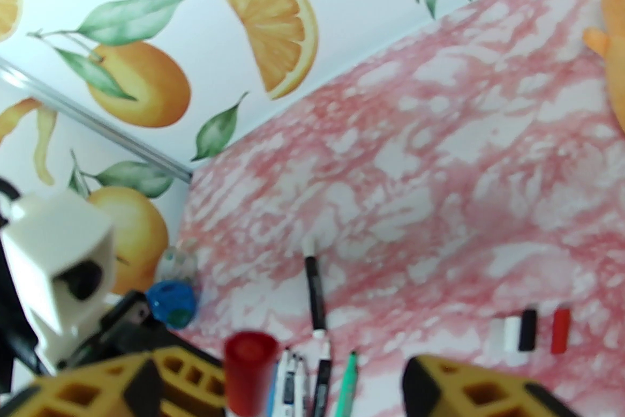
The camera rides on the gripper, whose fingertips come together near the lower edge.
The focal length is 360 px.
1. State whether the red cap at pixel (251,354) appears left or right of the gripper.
left
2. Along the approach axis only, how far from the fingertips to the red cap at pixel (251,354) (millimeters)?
11 millimeters
